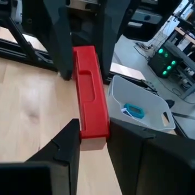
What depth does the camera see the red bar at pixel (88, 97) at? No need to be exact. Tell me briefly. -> 10 centimetres.
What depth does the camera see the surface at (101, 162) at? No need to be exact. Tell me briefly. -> 39 centimetres.
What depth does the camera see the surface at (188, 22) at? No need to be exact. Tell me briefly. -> 358 centimetres.
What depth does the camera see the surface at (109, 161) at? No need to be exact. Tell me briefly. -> 40 centimetres.
